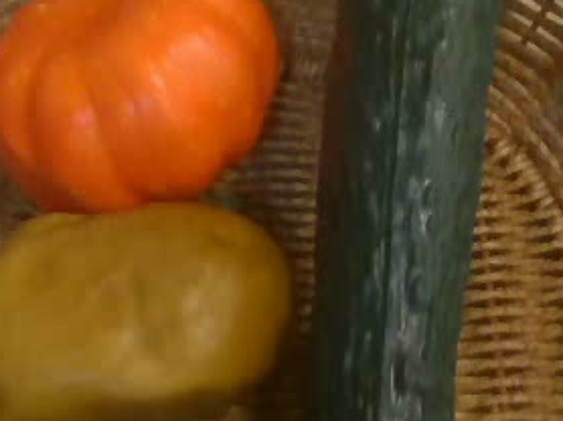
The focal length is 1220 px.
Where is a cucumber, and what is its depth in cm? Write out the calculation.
Position in the image: (410, 73)
Endpoints: (314, 328), (455, 341)
Apparent size = sqrt((455 - 314)**2 + (341 - 328)**2) = 142 px
Physical size ~ 2.8 cm
Depth = focal length * physical size / apparent size = 1220 * 2.8 / 142 = 24.1 cm
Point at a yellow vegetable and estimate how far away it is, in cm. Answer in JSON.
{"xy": [104, 330], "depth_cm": 28.8}
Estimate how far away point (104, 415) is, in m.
0.29
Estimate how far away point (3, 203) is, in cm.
35.9
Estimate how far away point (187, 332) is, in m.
0.29
